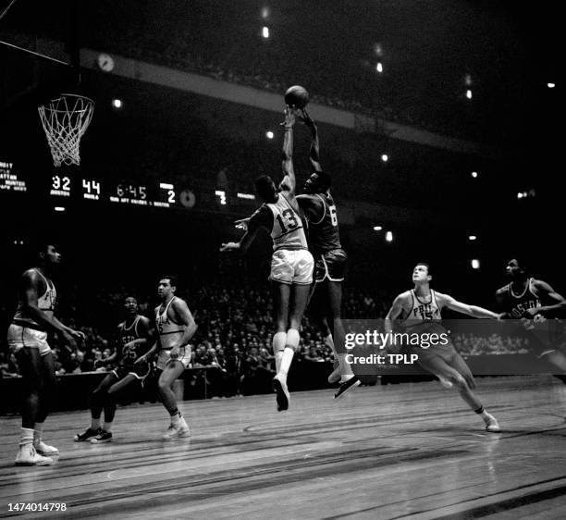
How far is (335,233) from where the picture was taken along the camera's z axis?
7.32 metres

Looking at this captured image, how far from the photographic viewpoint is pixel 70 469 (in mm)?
6504

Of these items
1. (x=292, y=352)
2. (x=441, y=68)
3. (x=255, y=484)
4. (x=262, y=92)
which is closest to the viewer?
(x=255, y=484)

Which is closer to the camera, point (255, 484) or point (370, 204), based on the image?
point (255, 484)

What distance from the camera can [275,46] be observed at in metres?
29.8

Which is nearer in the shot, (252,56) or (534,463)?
(534,463)

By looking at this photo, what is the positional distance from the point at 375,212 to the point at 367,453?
995 inches

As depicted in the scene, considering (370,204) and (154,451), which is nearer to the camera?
(154,451)

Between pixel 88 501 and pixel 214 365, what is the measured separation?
484 inches

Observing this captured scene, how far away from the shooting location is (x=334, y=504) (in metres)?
4.52

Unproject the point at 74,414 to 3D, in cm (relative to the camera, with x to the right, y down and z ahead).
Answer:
(-411, 305, 1363)

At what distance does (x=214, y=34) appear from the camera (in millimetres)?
27656

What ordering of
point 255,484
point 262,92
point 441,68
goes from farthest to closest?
1. point 441,68
2. point 262,92
3. point 255,484

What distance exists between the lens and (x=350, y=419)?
1076cm

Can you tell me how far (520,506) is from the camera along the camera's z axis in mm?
4363

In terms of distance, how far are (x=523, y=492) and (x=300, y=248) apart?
304 cm

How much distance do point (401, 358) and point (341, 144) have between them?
14.1 meters

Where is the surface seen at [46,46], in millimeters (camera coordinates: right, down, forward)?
(-6290, -5675, 18422)

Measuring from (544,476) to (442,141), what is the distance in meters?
29.6

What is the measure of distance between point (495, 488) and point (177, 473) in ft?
8.72

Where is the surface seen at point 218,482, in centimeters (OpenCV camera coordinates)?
(-51, 176, 547)

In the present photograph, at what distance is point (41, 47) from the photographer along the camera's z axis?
18.4 metres

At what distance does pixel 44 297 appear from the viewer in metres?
7.30
